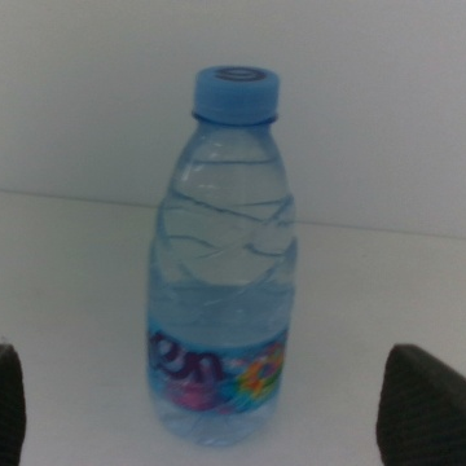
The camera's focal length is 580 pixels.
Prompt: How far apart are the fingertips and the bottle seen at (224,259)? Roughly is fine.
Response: approx. 5 in

